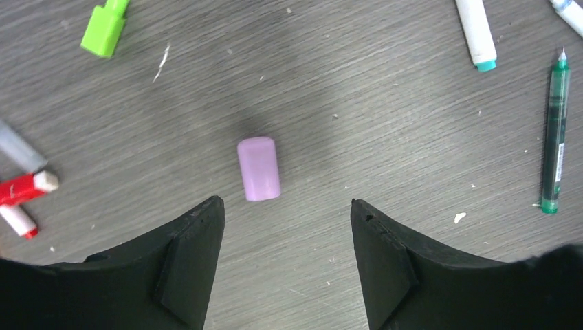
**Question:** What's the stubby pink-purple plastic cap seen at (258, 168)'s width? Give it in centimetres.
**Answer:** About 2.3 centimetres, judging by the image.

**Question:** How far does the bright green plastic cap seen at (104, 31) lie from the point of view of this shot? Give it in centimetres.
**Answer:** Depth: 16.2 centimetres.

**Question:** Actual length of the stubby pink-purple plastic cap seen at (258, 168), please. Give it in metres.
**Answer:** Estimated 0.040 metres.

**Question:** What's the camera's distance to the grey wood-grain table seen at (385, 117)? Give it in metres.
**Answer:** Around 0.202 metres.

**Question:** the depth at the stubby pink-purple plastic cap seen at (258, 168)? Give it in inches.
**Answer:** Roughly 7.4 inches from the viewpoint.

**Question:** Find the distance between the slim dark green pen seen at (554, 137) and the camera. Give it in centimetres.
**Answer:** The depth is 20.7 centimetres.

